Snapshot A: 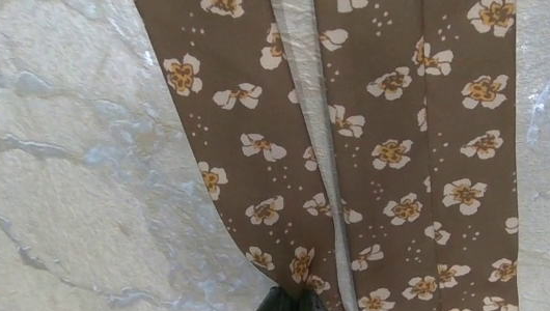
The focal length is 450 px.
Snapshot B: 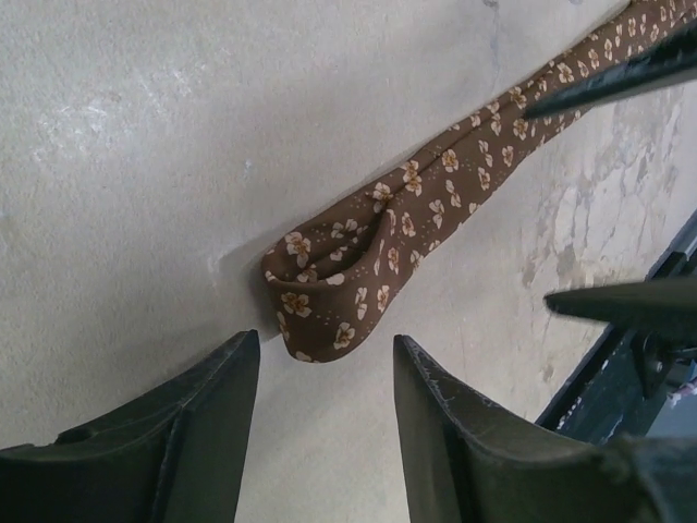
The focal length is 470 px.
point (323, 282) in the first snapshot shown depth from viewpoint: 143 millimeters
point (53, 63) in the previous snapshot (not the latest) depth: 125 millimeters
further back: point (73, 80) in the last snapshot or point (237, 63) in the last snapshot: Point (237, 63) in the last snapshot
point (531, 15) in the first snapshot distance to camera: 110 millimeters
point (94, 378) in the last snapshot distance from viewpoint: 141 millimeters
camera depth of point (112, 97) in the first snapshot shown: 128 millimeters
